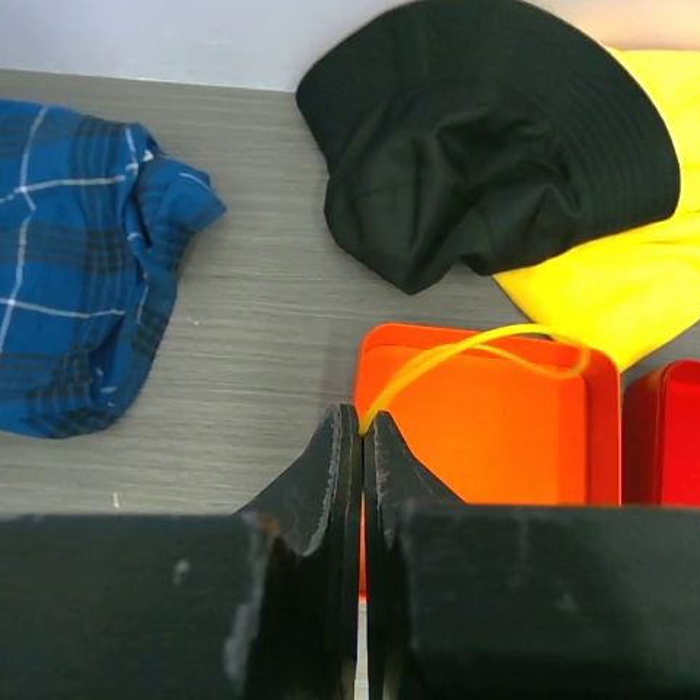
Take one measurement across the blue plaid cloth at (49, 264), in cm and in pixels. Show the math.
Physical span ~ 25.3 cm
Endpoints: (28, 433), (70, 110)
Span in the image = sqrt((70 - 28)**2 + (433 - 110)**2) = 326 px
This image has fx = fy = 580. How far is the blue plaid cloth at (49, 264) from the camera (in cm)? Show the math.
Distance from the camera = focal length * physical span / span in the image = 580 * 25.3 / 326 = 45.0 cm
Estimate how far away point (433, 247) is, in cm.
41.8
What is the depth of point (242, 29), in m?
0.454
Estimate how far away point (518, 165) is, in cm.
41.5
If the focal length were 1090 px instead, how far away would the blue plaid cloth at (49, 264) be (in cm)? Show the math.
Distance from the camera = focal length * physical span / span in the image = 1090 * 25.3 / 326 = 84.6 cm
